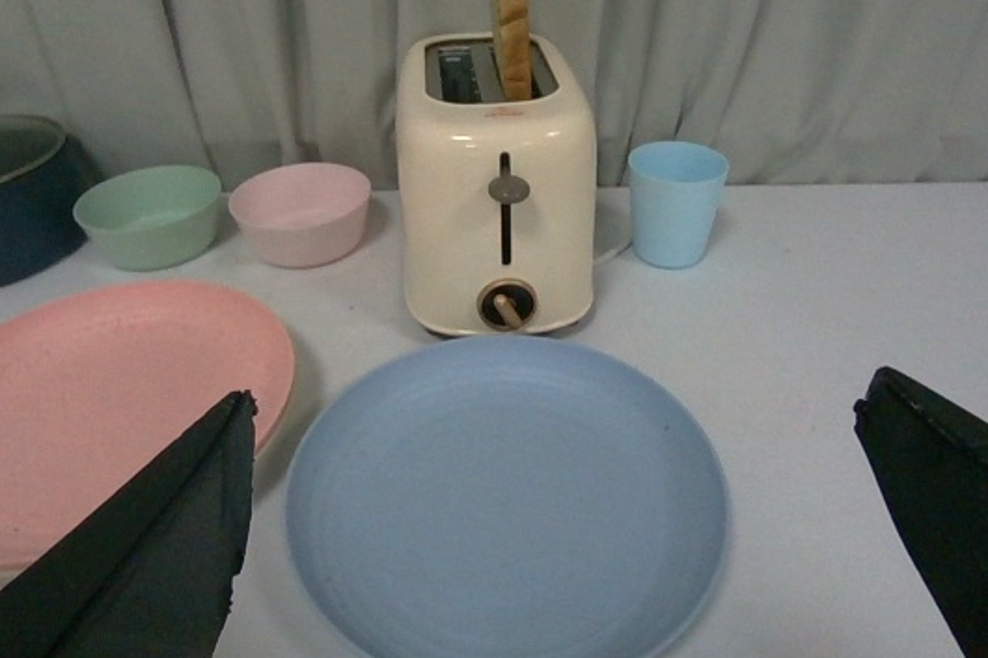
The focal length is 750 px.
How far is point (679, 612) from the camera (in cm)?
32.7
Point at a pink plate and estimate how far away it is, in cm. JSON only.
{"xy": [45, 414], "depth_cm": 46.3}
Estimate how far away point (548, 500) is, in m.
0.398
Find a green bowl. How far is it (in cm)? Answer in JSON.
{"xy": [157, 202], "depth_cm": 67.4}
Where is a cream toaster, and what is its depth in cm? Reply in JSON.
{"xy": [496, 172], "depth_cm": 44.7}
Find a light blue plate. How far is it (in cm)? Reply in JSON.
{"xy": [509, 500], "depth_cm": 39.9}
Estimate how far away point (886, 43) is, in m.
0.625
